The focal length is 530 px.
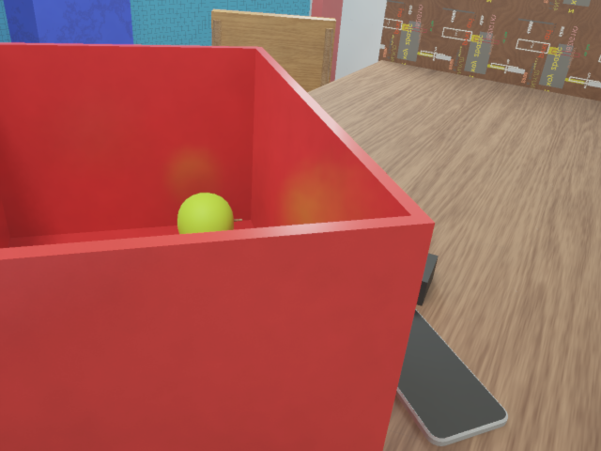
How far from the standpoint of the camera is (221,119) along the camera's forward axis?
609 mm

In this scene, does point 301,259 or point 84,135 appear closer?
point 301,259

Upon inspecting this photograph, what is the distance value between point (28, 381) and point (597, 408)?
444mm

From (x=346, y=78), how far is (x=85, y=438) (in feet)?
4.055

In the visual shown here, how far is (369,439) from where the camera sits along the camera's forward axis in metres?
0.334

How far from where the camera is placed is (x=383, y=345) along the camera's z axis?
0.964 feet

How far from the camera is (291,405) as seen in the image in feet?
0.976

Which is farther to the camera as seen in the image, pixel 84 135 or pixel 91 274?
pixel 84 135

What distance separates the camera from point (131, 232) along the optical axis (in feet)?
2.098

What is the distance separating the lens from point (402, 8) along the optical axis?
4.957 ft

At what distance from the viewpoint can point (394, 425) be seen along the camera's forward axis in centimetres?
42.2

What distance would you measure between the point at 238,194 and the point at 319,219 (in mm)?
274

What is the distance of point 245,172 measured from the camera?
0.651m

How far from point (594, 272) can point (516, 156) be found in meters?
0.376

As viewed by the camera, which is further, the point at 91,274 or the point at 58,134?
the point at 58,134

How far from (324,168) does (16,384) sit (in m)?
0.238

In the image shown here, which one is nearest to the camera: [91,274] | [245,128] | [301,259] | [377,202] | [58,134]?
[91,274]

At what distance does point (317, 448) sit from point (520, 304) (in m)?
0.343

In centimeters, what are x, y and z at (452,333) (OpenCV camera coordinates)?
(15.1, 10.7, 52.5)

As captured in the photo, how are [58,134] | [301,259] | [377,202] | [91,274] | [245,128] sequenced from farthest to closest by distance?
[245,128] → [58,134] → [377,202] → [301,259] → [91,274]

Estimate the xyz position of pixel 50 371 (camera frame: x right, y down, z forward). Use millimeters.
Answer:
(-114, 67, 240)

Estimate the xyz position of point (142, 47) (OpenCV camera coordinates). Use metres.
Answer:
(-0.164, -0.185, 0.547)

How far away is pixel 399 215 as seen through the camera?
0.909ft
